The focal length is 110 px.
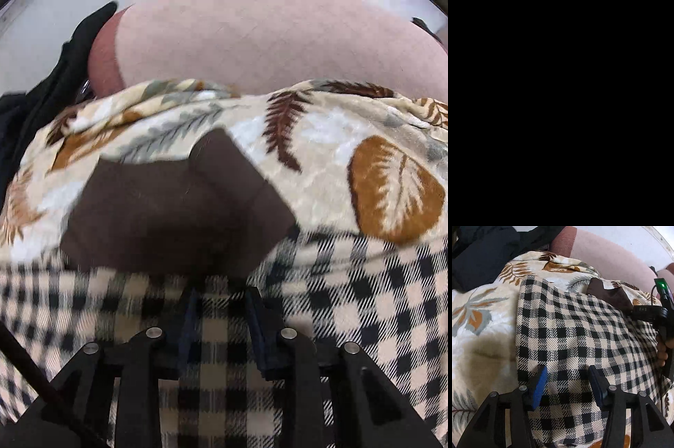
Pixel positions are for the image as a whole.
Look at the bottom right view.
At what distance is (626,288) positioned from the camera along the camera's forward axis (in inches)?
16.68

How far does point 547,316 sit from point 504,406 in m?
0.120

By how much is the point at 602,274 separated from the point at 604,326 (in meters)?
0.411

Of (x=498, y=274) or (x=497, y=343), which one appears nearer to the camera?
(x=497, y=343)

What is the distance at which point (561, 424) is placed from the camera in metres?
0.086

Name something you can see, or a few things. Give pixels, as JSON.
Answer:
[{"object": "leaf-patterned blanket", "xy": [475, 321]}]

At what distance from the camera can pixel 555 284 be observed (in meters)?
0.263

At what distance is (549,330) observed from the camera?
0.442ft

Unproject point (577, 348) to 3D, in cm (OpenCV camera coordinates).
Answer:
(1.8, 1.4, 12.7)

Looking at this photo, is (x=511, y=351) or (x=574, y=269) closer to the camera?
(x=511, y=351)

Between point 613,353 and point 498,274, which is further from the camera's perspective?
point 498,274

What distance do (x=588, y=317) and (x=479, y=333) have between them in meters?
0.181

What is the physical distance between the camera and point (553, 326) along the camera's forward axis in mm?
138

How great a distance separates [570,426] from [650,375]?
0.603 ft

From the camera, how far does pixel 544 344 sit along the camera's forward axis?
0.126 m

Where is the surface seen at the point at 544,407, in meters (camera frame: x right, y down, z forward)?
(-0.021, 0.076, 0.095)

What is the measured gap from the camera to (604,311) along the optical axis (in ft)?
0.664

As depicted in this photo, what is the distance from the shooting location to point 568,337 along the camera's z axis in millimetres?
134
